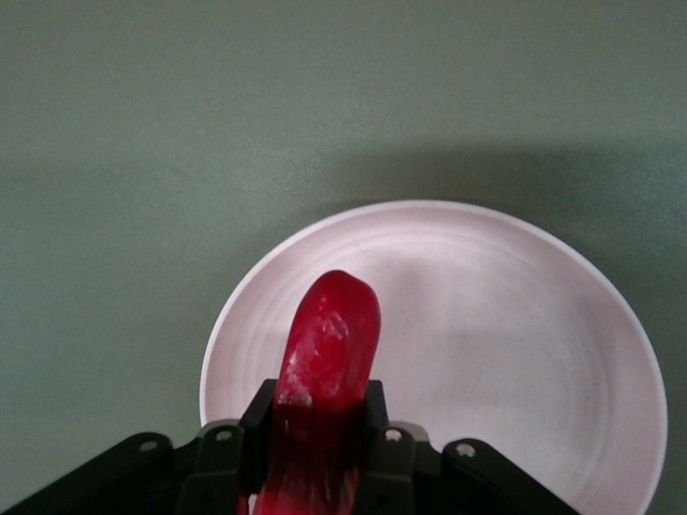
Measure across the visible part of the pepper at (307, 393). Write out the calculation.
True size ≈ 2.8 cm
Opposite edges: (276, 388), (364, 403)
Apparent size = sqrt((364 - 276)^2 + (403 - 388)^2) = 89 px
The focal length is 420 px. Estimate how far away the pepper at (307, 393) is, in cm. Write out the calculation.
Depth = focal length * true size / apparent size = 420 * 2.8 / 89 = 13.2 cm
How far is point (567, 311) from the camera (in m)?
0.176
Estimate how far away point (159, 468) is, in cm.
10.6
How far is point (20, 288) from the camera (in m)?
0.229
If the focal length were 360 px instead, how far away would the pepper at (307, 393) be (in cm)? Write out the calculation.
Depth = focal length * true size / apparent size = 360 * 2.8 / 89 = 11.3 cm
